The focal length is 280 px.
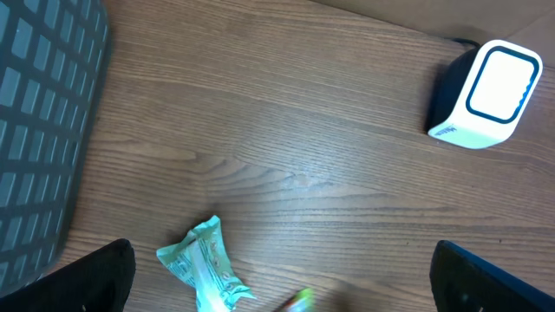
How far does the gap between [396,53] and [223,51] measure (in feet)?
0.846

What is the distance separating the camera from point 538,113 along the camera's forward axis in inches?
17.56

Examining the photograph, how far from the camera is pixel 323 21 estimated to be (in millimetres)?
414

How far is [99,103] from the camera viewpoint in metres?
0.359

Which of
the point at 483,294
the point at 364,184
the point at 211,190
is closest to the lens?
the point at 483,294

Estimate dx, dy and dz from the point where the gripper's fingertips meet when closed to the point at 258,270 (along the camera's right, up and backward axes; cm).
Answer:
(-2.5, -11.4, -26.8)

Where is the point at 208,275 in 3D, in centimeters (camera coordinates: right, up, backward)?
(-7.7, -13.0, -30.9)

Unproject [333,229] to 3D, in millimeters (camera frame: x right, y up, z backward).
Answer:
(74, -98, -382)

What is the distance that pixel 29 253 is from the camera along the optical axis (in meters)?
0.257

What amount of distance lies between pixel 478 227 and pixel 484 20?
298 millimetres

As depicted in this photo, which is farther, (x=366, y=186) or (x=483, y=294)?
(x=366, y=186)

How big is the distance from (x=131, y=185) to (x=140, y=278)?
32.6 cm

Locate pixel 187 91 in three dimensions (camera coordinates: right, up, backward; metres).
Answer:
(-0.122, 0.088, -0.377)

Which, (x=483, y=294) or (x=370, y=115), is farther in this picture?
(x=370, y=115)

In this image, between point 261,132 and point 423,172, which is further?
point 423,172

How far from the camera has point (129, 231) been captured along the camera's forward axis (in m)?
0.348

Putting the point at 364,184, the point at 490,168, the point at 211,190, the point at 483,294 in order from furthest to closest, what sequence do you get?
the point at 490,168 → the point at 364,184 → the point at 211,190 → the point at 483,294

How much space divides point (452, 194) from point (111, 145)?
0.476m

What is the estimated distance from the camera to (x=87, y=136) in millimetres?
341

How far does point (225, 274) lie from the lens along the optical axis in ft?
1.066

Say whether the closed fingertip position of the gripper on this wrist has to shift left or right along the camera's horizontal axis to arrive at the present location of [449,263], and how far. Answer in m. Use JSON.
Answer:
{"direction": "right", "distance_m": 0.053}

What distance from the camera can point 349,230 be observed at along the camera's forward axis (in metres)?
0.385

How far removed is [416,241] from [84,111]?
454mm

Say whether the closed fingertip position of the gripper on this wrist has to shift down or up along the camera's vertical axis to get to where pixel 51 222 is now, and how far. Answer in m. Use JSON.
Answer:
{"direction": "down", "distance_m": 0.034}

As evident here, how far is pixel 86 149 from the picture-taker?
0.346 m

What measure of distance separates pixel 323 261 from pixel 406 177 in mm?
169

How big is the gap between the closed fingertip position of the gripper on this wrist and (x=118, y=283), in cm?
4.9
